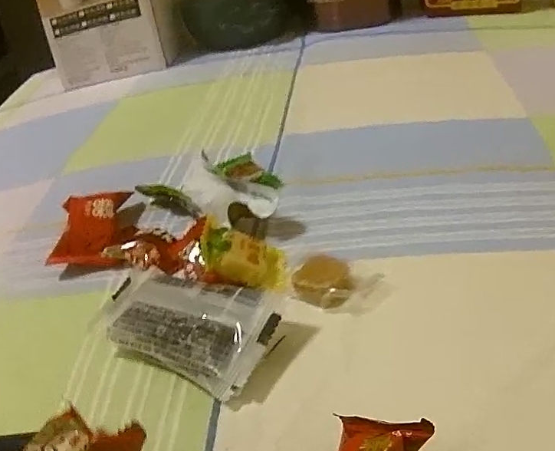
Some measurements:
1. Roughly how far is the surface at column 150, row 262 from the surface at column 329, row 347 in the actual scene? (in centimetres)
About 11 centimetres
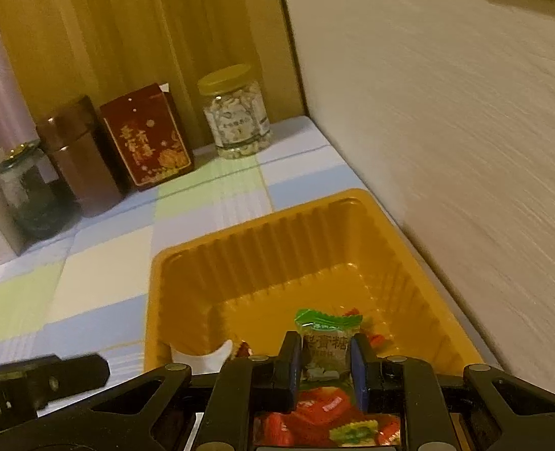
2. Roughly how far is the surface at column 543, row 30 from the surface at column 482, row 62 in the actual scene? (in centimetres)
About 5 centimetres
